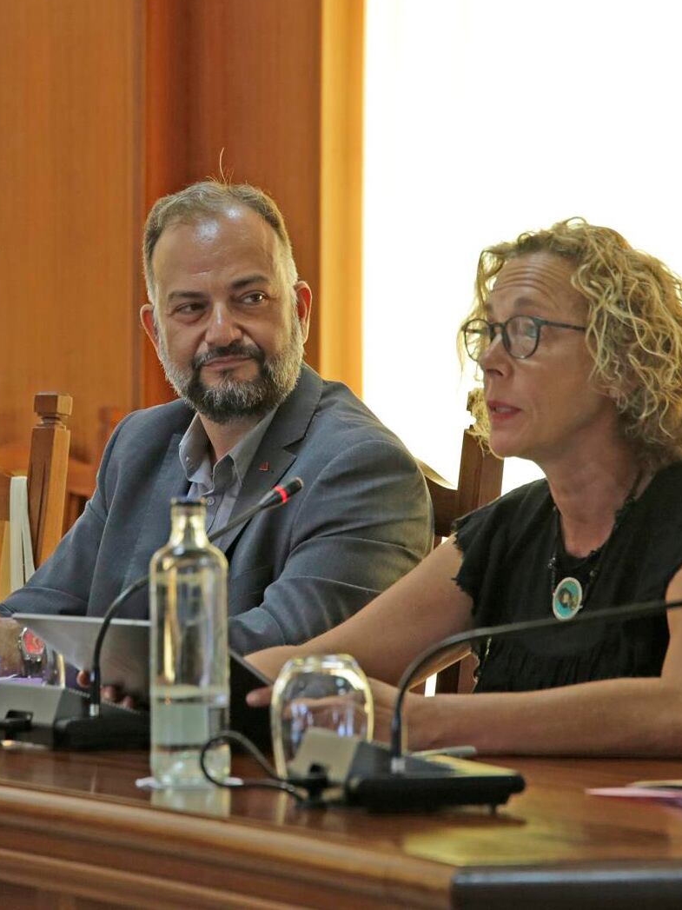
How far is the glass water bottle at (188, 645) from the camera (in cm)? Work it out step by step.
Edges: (190, 499), (188, 789)
Real size parallel to the image plane ≈ 25.0 cm
Size in the image = √((190 − 188)² + (789 − 499)²) = 290 px
Focal length ≈ 4450 px
Distance from the camera = focal length × real size ÷ size in the image = 4450 × 25.0 ÷ 290 = 383.6 cm
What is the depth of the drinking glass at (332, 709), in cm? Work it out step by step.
Edges: (288, 661), (288, 775)
Real size parallel to the image plane ≈ 9.8 cm
Size in the image = 775 − 661 = 114 px
Distance from the camera = focal length × real size ÷ size in the image = 4450 × 9.8 ÷ 114 = 382.5 cm
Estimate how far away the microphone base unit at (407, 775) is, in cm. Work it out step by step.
Edges: (299, 748), (519, 794)
Real size parallel to the image plane ≈ 18.8 cm
Size in the image = √((519 − 299)² + (794 − 748)²) = 225 px
Distance from the camera = focal length × real size ÷ size in the image = 4450 × 18.8 ÷ 225 = 371.8 cm
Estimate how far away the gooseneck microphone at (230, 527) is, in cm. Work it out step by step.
Edges: (301, 478), (90, 706)
Real size parallel to the image plane ≈ 28.5 cm
Size in the image = √((301 − 90)² + (706 − 478)²) = 311 px
Distance from the camera = focal length × real size ÷ size in the image = 4450 × 28.5 ÷ 311 = 407.8 cm
